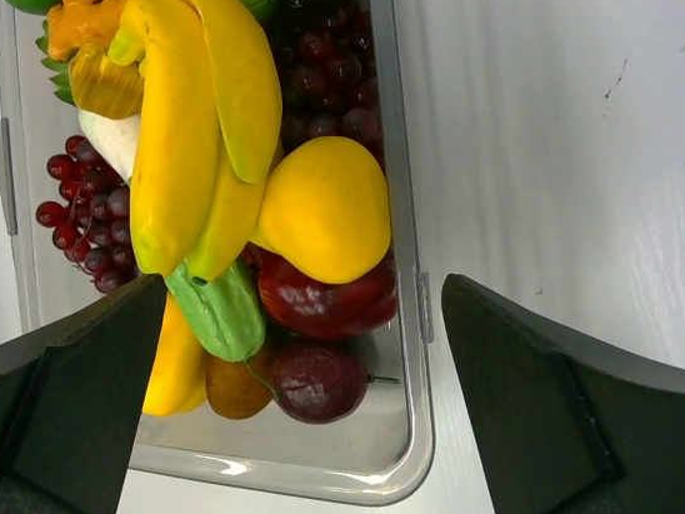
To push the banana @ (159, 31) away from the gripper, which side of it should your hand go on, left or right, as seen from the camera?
right
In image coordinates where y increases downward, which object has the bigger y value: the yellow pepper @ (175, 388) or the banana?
the yellow pepper
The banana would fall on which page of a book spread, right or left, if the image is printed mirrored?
right
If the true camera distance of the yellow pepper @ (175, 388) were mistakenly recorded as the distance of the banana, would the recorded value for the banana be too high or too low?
too high
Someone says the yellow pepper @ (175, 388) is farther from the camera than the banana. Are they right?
yes
